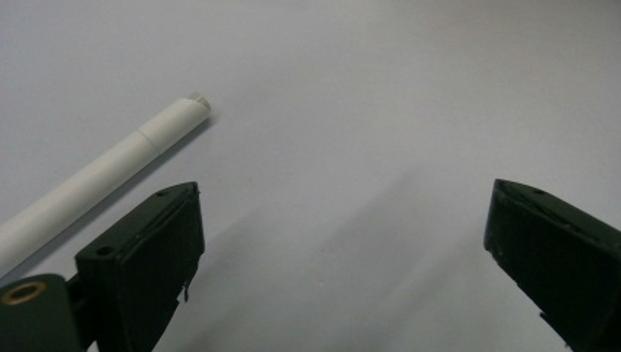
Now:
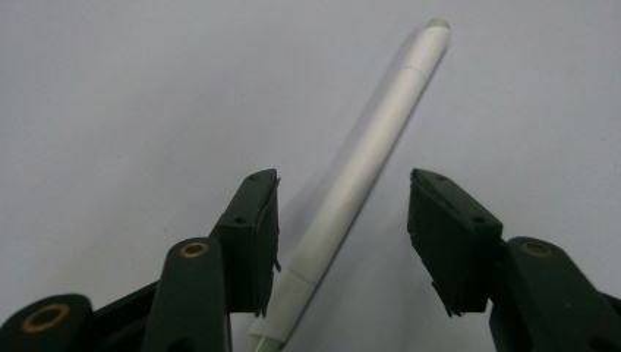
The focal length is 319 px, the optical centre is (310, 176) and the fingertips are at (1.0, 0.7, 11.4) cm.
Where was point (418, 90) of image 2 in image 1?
[144, 157]
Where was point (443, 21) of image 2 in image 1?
[201, 97]
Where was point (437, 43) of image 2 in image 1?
[184, 115]
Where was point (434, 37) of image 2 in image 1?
[182, 108]
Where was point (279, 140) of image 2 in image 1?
out of view
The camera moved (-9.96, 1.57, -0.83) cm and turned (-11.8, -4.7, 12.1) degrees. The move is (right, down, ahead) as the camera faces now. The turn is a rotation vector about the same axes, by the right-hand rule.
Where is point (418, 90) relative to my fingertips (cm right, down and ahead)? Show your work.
In image 1: (144, 157)
Lens distortion: small
Corrected for the turn = (144, 157) rotated by (11.8, 4.7, -12.1) degrees = (165, 124)
Disparity in x = 165 − 418 = -253 px
Pixels from centre = 165 − 310 = -145 px
Depth = (focal length × move right − pixels from centre × move ahead) / disparity = (319 × (-9.96) − (-145) × (-0.83)) / (-253) = (-3177.24 − 120.35) / (-253) = -3297.59 / (-253) = 13.0 cm
Right of the camera = (x − centre x) × depth / focal length = (418 − 310) × 13.0 / 319 = 4.4 cm
Down from the camera = (y − centre y) × depth / focal length = (90 − 176) × 13.0 / 319 = -3.5 cm
Offset = (right, down, depth) − fingertips = (4.4, -3.5, 13.0) − (1.0, 0.7, 11.4) = (3.4, -4.2, 1.6) cm
Would closing now pinch that exact spot? no
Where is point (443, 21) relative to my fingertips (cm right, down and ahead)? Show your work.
In image 1: (201, 97)
Lens distortion: small
Corrected for the turn = (201, 97) rotated by (11.8, 4.7, -12.1) degrees = (201, 50)
Disparity in x = 201 − 443 = -242 px
Pixels from centre = 201 − 310 = -109 px
Depth = (focal length × move right − pixels from centre × move ahead) / disparity = (319 × (-9.96) − (-109) × (-0.83)) / (-242) = (-3177.24 − 90.47) / (-242) = -3267.71 / (-242) = 13.5 cm
Right of the camera = (x − centre x) × depth / focal length = (443 − 310) × 13.5 / 319 = 5.6 cm
Down from the camera = (y − centre y) × depth / focal length = (21 − 176) × 13.5 / 319 = -6.6 cm
Offset = (right, down, depth) − fingertips = (5.6, -6.6, 13.5) − (1.0, 0.7, 11.4) = (4.6, -7.3, 2.1) cm
Would closing now pinch that exact spot? no
